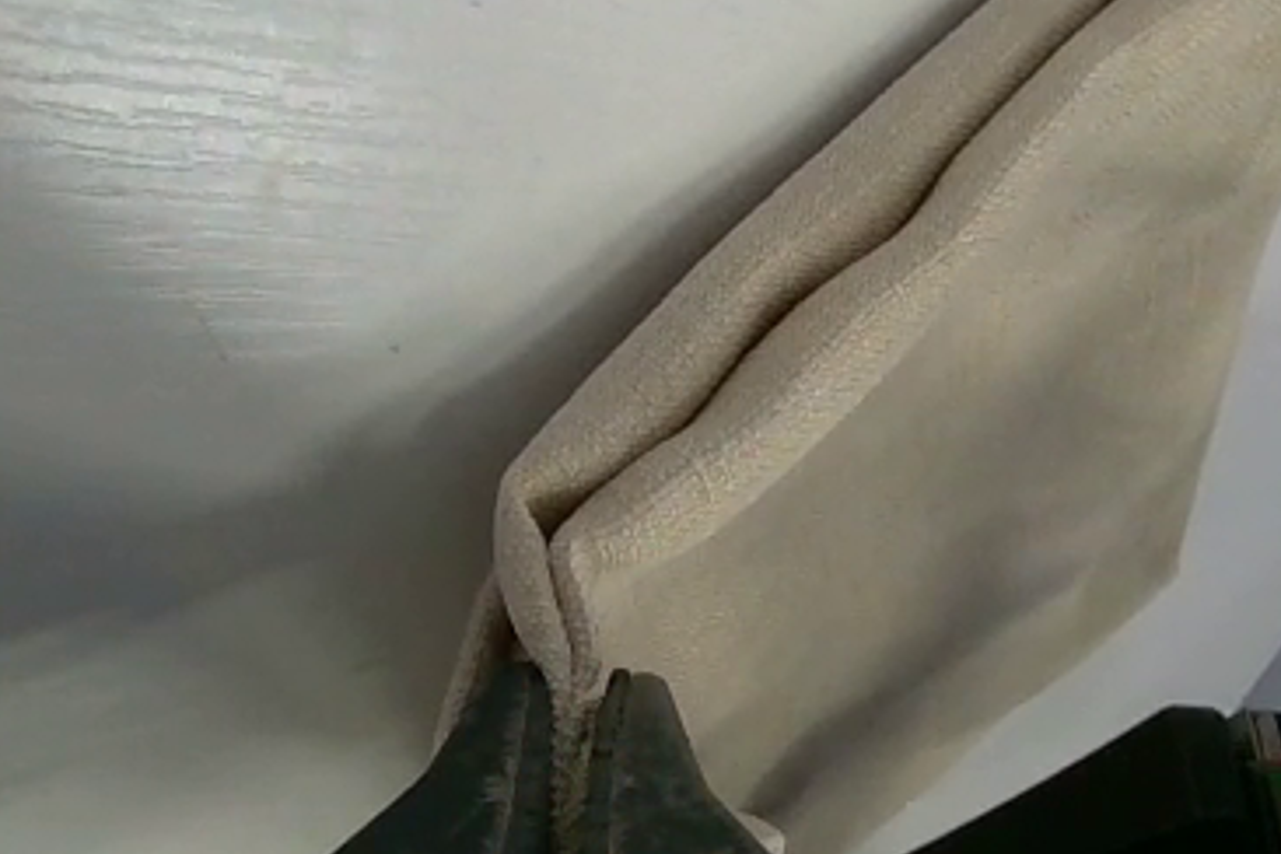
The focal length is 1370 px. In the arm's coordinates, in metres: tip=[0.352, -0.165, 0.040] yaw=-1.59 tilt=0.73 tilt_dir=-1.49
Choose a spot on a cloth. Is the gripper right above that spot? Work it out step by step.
Cloth: pixel (880, 470)
Where the gripper would land: (493, 608)
Offset right in the image ≈ 0.079 m
Offset up in the image ≈ -0.032 m (measured in the arm's xy plane; from this camera angle, the point appears above the landing spot)
Image right, in the arm's axes = (cos(yaw), sin(yaw)) = (cos(-1.59), sin(-1.59)) = (-0.019, -1.000)
Image up, in the arm's axes = (-sin(yaw), cos(yaw)) = (1.000, -0.019)
Move = offset right × image right + offset up × image up = 0.079 × (-0.019, -1.000) + (-0.032) × (1.000, -0.019) = (-0.034, -0.078) m
New position = tip + move = (0.352, -0.165) + (-0.034, -0.078) = (0.318, -0.243) m
Length of the move = √((-0.034)² + (-0.078)²) = 0.085 m
Lined up (within 0.02 m)? 0.085 ≥ 0.02, so no
